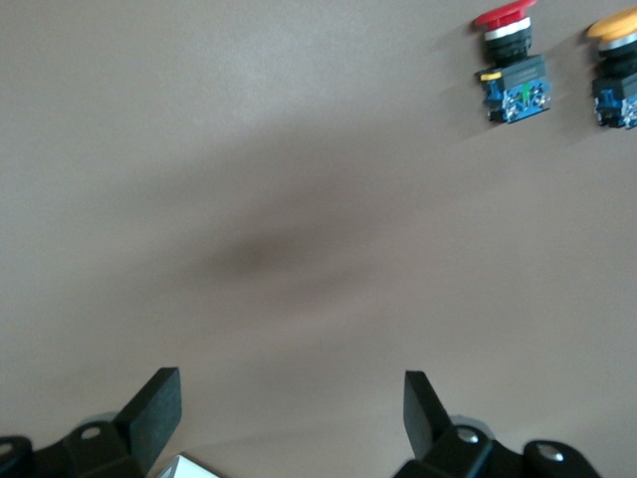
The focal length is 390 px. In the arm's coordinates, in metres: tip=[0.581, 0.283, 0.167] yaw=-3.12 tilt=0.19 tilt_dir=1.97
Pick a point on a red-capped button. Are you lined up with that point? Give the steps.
Red-capped button: at (505, 19)
Where the gripper would land: (291, 251)
Error right in the picture: about 0.153 m
Error up in the picture: about 0.175 m
Picture right, in the arm's axes = (cos(yaw), sin(yaw)) = (cos(-3.12), sin(-3.12)) = (-1.000, -0.022)
Picture up, in the arm's axes = (-sin(yaw), cos(yaw)) = (0.022, -1.000)
Move = error right * picture right + error up * picture up = 0.153 * (-1.000, -0.022) + 0.175 * (0.022, -1.000) = (-0.149, -0.178) m
Target = tip + move = (0.581, 0.283) + (-0.149, -0.178) = (0.432, 0.105) m
Length of the move = sqrt((-0.149)^2 + (-0.178)^2) = 0.232 m
Lined up (within 0.02 m)? 0.232 >= 0.02, so no
